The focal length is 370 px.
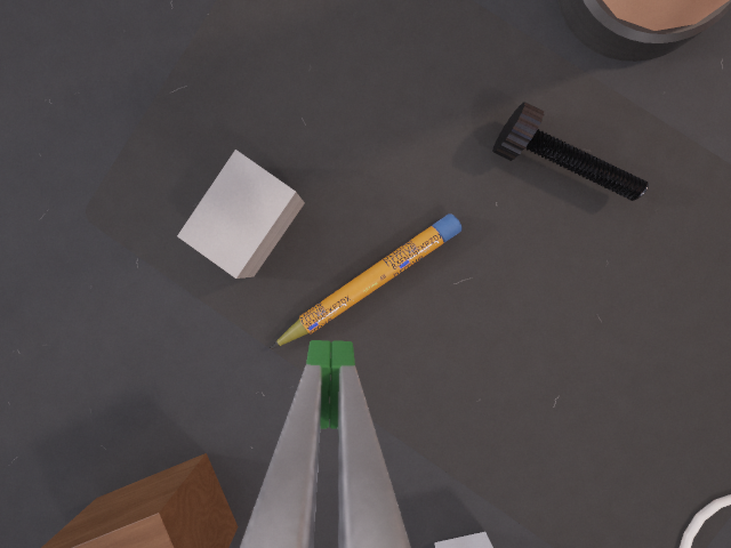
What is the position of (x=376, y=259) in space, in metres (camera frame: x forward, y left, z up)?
(0.227, -0.005, 0.008)

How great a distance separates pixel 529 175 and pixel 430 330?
0.11 m

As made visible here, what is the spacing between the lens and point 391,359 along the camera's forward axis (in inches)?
9.00

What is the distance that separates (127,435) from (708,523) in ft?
1.18

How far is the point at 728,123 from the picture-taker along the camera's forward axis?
0.23 meters

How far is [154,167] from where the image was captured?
0.726 feet

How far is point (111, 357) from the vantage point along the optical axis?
0.730ft

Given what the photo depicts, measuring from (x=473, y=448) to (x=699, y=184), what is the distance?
0.668 feet

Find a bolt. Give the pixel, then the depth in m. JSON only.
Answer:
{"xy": [562, 153], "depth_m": 0.211}

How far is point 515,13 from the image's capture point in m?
0.23

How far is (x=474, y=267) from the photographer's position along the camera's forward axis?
0.753ft

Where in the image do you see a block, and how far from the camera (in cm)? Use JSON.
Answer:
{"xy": [241, 217], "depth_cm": 18.9}

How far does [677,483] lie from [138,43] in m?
0.42

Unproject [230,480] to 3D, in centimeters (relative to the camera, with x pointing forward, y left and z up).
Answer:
(22.7, 8.7, -13.2)

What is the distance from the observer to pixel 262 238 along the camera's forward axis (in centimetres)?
19.0

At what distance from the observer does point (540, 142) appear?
0.21 m

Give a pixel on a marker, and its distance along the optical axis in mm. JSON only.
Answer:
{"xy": [372, 279], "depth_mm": 215}
